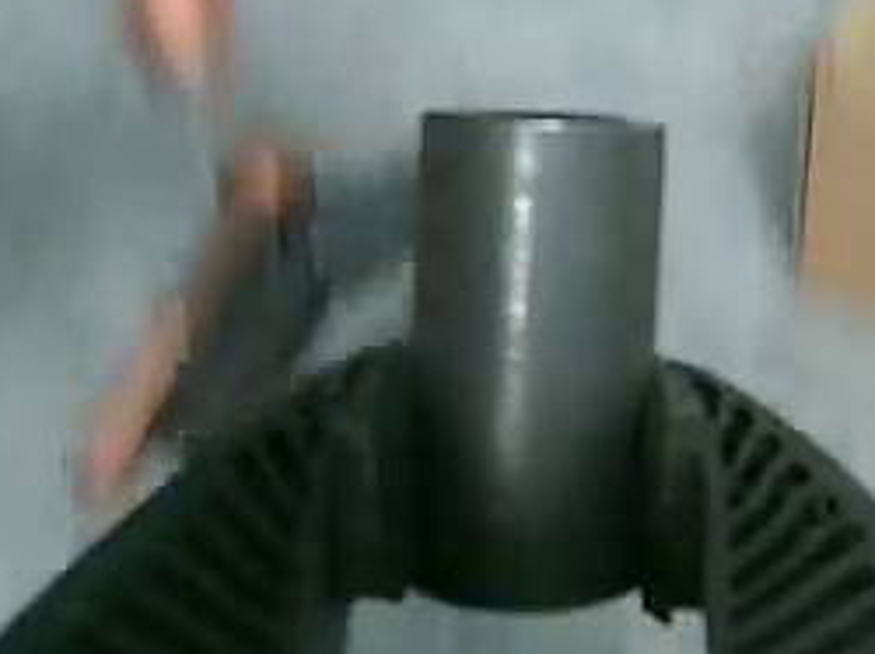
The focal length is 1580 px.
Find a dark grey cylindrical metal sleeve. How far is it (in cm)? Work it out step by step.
Location: (537, 201)
Endpoints: (518, 610), (544, 118)
Span in the image = √((544 - 518)² + (610 - 118)²) = 493 px
True span ≈ 3.4 cm
Depth = focal length · true span / span in the image = 1580 · 3.4 / 493 = 10.9 cm
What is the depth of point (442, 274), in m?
0.110
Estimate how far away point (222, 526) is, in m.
0.094
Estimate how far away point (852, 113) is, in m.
0.261
